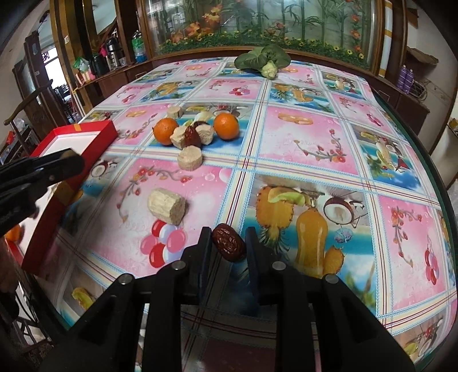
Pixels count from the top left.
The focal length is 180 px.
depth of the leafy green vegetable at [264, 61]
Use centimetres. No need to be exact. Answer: 33 cm
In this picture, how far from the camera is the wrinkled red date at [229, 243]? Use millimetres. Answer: 108 mm
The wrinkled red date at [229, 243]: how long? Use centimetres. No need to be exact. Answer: 3 cm
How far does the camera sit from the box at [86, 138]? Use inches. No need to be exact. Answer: 10 in
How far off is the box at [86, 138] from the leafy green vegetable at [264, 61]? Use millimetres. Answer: 419 mm
